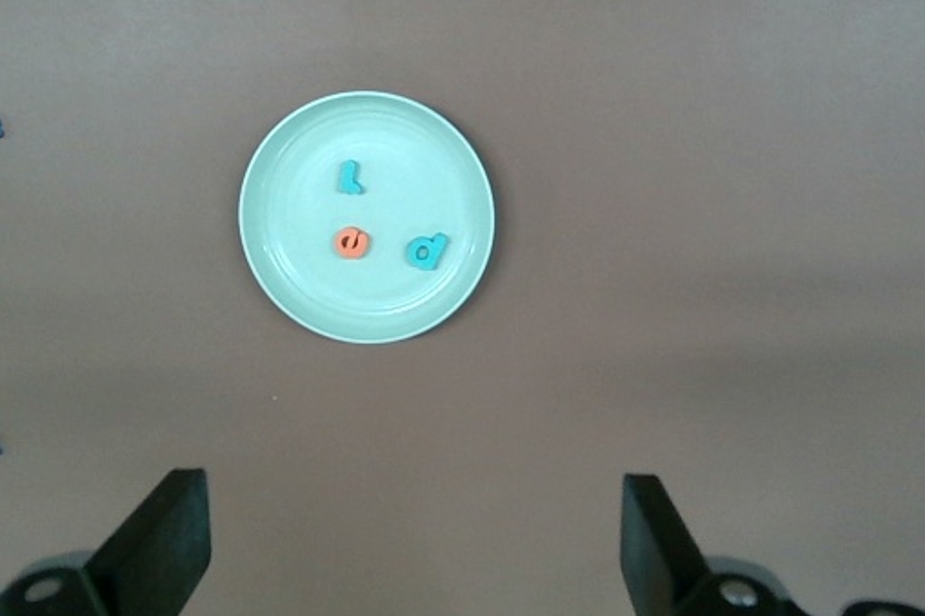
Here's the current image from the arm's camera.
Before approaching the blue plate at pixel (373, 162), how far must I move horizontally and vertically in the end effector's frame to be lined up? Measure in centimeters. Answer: Move 6.0 centimeters left and 7.0 centimeters up.
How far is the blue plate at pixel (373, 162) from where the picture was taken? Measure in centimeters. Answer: I'd estimate 56.0 centimeters.
